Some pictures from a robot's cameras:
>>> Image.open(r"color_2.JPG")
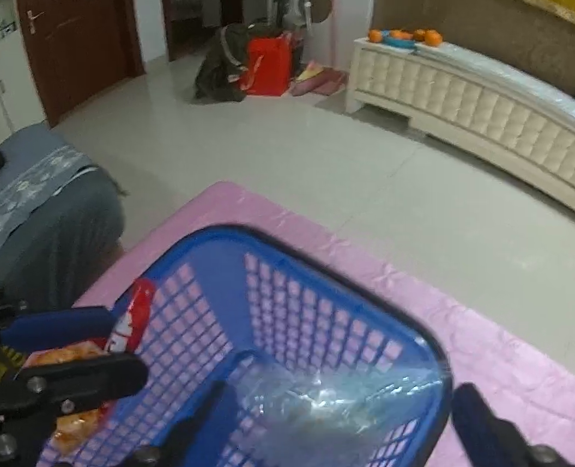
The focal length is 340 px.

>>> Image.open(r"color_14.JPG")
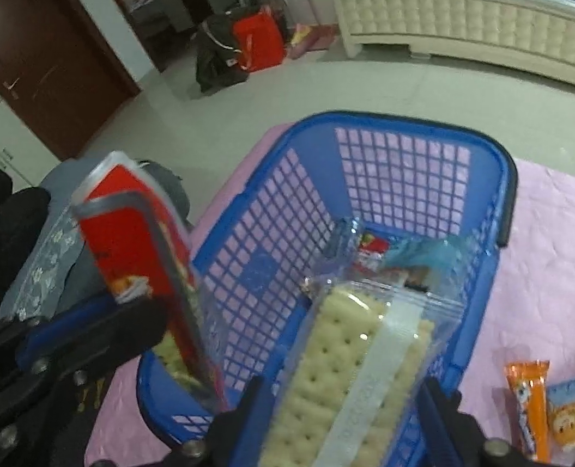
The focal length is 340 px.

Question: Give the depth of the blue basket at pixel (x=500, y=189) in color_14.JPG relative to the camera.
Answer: 16 centimetres

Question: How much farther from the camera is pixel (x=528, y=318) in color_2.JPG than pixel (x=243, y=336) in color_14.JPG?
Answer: 46 centimetres

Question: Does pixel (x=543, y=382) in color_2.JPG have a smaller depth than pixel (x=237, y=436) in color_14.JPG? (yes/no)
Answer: no

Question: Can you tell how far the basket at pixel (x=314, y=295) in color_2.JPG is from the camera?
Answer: 18 centimetres

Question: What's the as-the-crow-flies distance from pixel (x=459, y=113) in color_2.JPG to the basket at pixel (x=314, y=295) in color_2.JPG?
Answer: 127 centimetres

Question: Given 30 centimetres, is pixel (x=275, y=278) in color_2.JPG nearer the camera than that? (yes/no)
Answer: yes

